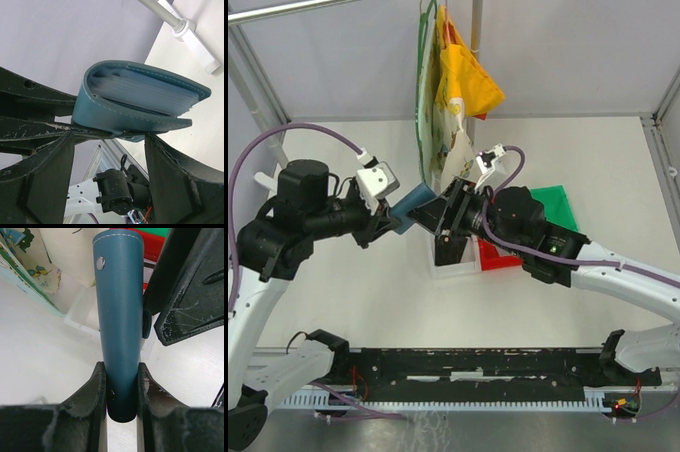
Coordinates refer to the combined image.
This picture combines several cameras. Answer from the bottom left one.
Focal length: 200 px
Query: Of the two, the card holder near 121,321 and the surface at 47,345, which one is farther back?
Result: Comparing the surface at 47,345 and the card holder near 121,321, the more distant object is the surface at 47,345.
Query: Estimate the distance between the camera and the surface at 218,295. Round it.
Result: The picture puts the surface at 218,295 at a depth of 9 cm.
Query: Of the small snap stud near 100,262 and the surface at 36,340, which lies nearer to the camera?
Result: Out of the small snap stud near 100,262 and the surface at 36,340, closest to the camera is the small snap stud near 100,262.
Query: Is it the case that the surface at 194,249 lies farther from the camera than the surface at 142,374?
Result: No
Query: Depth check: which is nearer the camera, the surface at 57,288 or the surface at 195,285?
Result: From the camera's viewpoint, the closer of the surface at 57,288 and the surface at 195,285 is the surface at 195,285.
